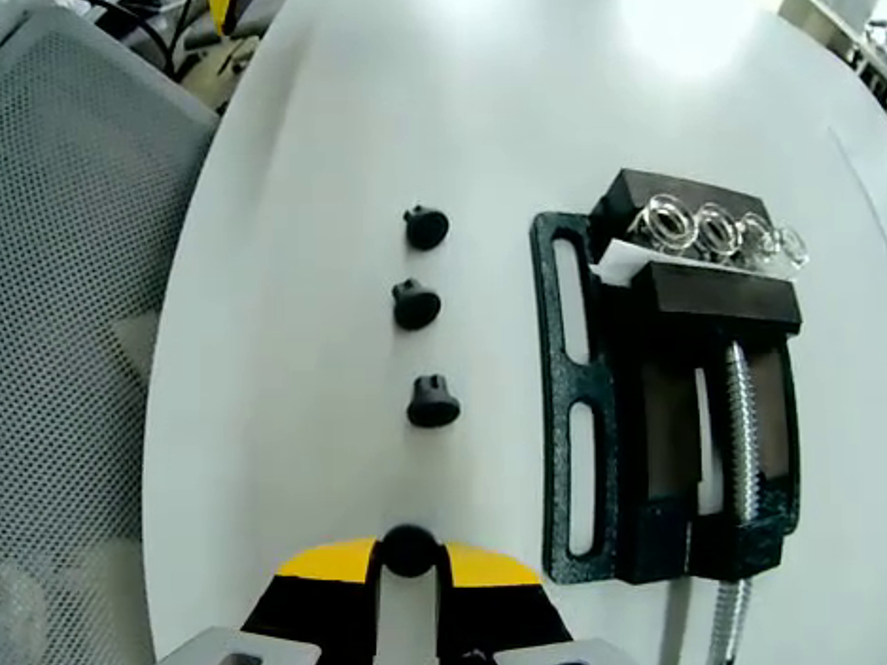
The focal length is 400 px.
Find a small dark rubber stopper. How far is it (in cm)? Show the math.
Pixel: (432, 407)
Opposite edges: (434, 375), (434, 427)
Size in the image = 427 - 375 = 52 px
Real size ≈ 1.9 cm
Distance = focal length × real size / size in the image = 400 × 1.9 / 52 = 14.6 cm
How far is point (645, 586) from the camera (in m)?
0.12
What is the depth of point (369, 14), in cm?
23.8
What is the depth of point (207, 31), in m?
0.88
